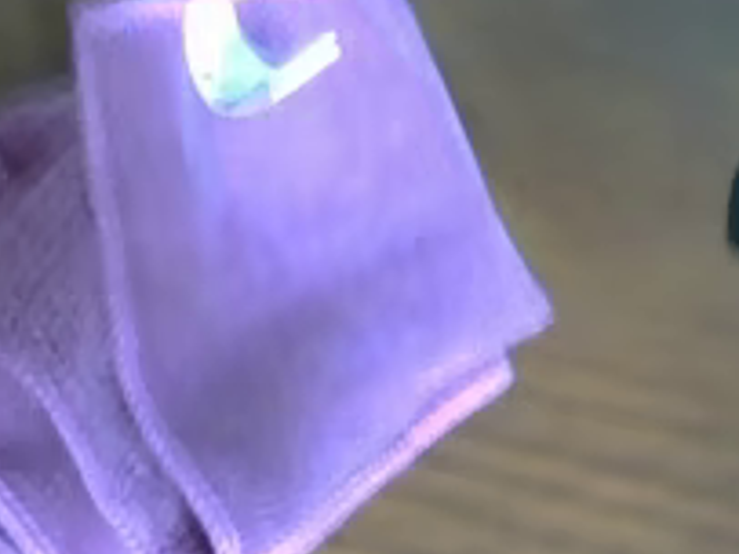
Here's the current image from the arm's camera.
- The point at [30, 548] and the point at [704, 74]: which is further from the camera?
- The point at [704, 74].
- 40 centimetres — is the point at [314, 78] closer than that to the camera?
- Yes.
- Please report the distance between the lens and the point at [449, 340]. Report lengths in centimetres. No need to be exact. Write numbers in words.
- Twenty-six centimetres.
